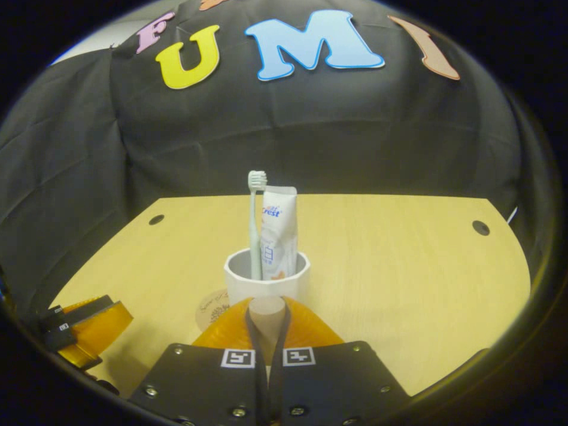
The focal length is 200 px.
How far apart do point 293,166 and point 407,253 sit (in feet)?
1.372

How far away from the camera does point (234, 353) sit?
6.3 cm

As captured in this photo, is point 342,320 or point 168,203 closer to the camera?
point 342,320

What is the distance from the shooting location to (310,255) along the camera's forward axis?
314 mm

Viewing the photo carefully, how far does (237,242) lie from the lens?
1.183 ft

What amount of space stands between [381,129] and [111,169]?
1.104 meters

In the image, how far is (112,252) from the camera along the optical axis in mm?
373

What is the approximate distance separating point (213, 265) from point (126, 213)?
79.6 centimetres

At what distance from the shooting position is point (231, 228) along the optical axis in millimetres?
407

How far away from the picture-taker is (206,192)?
2.337 feet

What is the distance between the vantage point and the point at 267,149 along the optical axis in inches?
22.14

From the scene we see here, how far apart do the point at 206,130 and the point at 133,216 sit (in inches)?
24.67

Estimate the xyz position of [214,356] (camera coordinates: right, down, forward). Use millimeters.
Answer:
(-29, 73, 58)

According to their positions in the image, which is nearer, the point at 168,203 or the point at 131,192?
the point at 168,203

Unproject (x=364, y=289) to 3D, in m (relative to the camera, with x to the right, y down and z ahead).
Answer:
(0.116, 0.120, 0.234)

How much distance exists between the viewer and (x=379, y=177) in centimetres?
49.3

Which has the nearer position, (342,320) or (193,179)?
(342,320)
